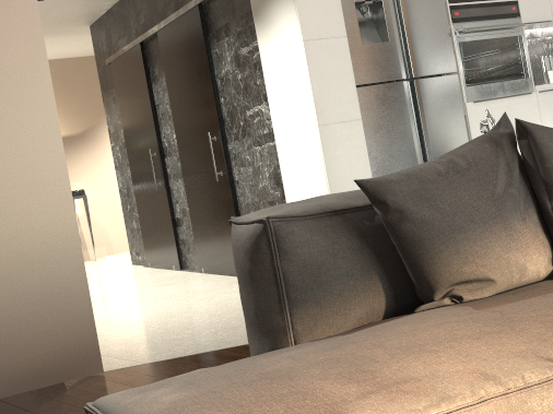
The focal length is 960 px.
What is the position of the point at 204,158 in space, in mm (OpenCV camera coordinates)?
(-544, -369, 7334)

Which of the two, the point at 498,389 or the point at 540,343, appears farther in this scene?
the point at 540,343

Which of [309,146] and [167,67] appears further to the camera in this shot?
[167,67]

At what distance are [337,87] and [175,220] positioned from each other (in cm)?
307

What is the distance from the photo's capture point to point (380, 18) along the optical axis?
19.6 ft

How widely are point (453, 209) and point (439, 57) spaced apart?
166 inches

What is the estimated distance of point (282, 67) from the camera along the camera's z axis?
591cm

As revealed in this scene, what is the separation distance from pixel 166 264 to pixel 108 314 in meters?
2.38

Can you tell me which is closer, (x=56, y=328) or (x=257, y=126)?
(x=56, y=328)

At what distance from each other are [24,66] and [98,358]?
4.43 feet

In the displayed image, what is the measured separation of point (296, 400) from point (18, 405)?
2674 millimetres

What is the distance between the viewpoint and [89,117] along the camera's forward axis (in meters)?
12.0

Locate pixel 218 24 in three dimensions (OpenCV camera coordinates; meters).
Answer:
(-0.41, -1.29, 6.72)

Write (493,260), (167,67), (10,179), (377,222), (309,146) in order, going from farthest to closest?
(167,67) → (309,146) → (10,179) → (377,222) → (493,260)

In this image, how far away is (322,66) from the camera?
5678 millimetres

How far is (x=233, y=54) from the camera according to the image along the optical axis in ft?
21.5

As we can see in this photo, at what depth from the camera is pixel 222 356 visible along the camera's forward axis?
4.23m

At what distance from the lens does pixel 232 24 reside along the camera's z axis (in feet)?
21.3

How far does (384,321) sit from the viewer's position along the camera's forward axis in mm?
2142

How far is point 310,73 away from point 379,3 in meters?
0.75

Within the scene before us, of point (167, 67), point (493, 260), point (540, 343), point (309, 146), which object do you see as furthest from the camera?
point (167, 67)

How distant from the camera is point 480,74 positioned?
21.0 ft

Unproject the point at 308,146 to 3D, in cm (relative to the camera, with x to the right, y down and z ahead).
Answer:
(20, -36, 579)
